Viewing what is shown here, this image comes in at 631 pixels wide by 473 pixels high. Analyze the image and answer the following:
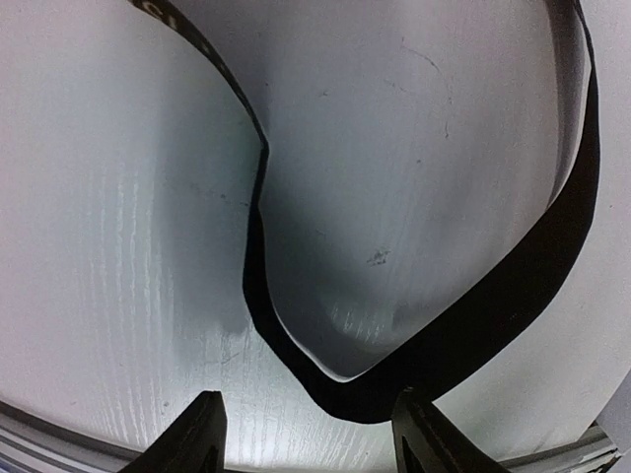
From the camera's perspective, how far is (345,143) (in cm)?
9.3

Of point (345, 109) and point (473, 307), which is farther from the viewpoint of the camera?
point (473, 307)

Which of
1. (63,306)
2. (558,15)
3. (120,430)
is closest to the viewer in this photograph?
(558,15)

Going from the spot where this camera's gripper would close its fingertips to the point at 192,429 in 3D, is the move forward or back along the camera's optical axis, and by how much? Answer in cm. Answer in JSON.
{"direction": "back", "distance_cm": 2.7}

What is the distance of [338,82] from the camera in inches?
3.41

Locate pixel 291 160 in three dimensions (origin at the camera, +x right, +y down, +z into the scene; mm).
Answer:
(-5, -22, 93)

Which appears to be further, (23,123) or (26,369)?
(26,369)

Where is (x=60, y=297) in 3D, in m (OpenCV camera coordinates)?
(-0.094, 0.023, 0.104)

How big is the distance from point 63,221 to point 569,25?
190 mm

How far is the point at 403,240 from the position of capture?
104mm

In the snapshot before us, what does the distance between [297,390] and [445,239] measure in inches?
3.12

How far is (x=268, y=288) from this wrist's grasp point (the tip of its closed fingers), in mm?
40

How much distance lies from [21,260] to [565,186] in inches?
8.19

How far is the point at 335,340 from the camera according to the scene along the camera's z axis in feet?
0.382

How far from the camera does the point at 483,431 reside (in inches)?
5.86

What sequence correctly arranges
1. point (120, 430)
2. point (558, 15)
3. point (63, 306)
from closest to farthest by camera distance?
point (558, 15) → point (63, 306) → point (120, 430)

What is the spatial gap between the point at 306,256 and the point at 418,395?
0.054 metres

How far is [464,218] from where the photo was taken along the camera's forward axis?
10.3cm

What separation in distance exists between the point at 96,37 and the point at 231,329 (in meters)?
0.105

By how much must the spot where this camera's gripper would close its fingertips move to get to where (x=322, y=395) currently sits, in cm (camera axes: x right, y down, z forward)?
(0.4, 1.2, 3.2)

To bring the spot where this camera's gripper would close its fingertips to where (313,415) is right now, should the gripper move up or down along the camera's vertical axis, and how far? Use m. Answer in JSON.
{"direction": "down", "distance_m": 0.024}

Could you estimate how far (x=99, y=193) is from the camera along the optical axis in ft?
0.303

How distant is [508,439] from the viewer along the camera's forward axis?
157mm

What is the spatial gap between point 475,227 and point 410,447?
0.240ft

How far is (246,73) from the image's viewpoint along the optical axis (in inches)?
3.31

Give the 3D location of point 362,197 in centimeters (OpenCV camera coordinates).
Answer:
(1.6, -1.2, 9.9)
